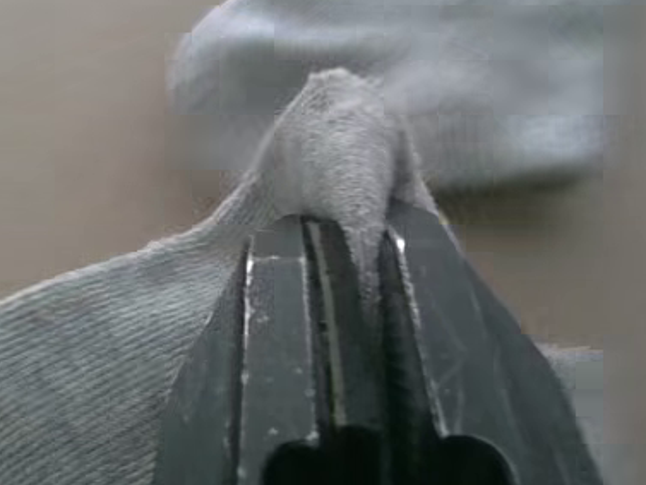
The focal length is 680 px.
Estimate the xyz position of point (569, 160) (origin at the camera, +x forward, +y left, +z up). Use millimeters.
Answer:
(128, -46, 15)

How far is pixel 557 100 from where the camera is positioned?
0.438ft

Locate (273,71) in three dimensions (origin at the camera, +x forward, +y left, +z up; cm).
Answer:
(12.9, 1.0, 3.3)

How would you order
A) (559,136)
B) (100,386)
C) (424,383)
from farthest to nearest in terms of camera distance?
1. (559,136)
2. (100,386)
3. (424,383)

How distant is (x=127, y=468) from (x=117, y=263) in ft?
0.10

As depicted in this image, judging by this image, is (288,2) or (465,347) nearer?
(465,347)

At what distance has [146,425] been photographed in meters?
0.09

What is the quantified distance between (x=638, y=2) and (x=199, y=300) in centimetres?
13.2

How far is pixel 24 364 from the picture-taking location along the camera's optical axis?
0.300ft

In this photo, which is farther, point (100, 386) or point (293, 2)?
point (293, 2)

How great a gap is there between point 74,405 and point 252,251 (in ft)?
0.11

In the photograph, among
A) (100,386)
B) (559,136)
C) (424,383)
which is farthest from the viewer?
(559,136)

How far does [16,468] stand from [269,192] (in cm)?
5.3

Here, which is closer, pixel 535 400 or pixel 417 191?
pixel 535 400

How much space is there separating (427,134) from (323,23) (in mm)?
36

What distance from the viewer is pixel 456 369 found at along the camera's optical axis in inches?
2.50

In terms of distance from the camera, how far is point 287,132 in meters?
0.10

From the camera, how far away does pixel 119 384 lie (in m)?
0.09

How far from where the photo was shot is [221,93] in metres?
0.13

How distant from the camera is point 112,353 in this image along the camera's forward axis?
93mm

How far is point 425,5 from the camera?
0.15 m

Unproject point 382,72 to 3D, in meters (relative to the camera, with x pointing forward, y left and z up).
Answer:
(0.132, -0.012, 0.034)
